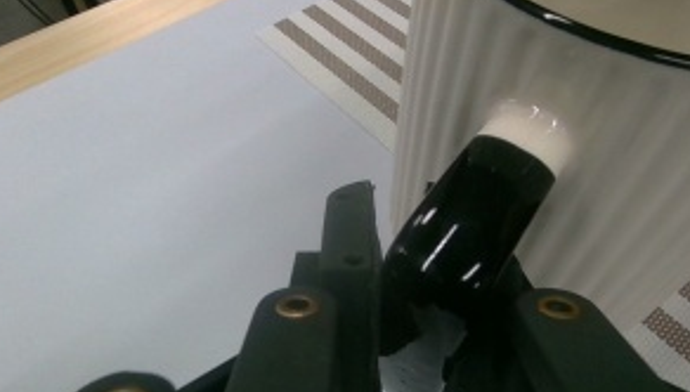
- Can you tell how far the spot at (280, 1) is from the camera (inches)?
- 14.0 inches.
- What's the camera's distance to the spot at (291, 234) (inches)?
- 9.4 inches.
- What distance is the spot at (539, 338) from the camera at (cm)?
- 6.4 centimeters.
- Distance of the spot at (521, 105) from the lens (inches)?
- 3.0 inches.
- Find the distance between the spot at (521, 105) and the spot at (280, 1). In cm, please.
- 31.1 centimeters.
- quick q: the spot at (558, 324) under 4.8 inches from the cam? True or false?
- True.
